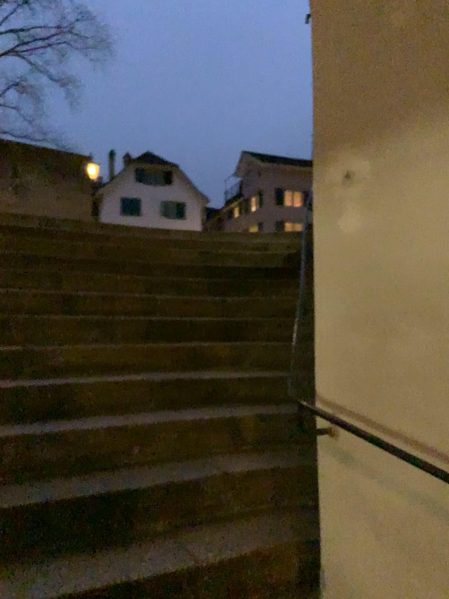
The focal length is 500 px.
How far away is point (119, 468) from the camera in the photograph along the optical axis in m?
2.20

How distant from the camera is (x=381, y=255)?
1.48 meters

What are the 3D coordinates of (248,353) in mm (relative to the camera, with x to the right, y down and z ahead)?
(161, 398, 3318)

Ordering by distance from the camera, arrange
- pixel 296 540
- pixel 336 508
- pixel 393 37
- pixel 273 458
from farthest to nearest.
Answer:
1. pixel 273 458
2. pixel 296 540
3. pixel 336 508
4. pixel 393 37

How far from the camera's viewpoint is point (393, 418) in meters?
1.42

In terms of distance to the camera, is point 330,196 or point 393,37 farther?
point 330,196

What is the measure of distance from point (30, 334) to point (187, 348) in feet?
3.18

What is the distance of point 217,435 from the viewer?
8.25 ft

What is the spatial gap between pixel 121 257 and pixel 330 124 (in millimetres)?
3203

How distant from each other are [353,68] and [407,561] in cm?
147

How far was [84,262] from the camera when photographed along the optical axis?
432 cm

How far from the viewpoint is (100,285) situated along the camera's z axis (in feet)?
13.1

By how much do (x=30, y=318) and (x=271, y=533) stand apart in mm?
2037

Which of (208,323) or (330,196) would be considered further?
(208,323)

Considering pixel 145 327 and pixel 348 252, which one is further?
pixel 145 327

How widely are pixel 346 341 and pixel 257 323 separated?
2168 mm

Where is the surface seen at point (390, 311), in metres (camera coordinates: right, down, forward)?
(0.48, 0.05, 1.45)

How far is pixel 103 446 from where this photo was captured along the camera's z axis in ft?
7.38

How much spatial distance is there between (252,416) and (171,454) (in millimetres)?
547

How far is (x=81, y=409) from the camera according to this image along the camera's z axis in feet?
8.08

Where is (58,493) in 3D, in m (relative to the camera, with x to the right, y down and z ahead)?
(-0.62, 0.75, 1.88)

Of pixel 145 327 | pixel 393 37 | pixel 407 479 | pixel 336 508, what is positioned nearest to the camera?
pixel 407 479

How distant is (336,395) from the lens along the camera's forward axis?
161 cm
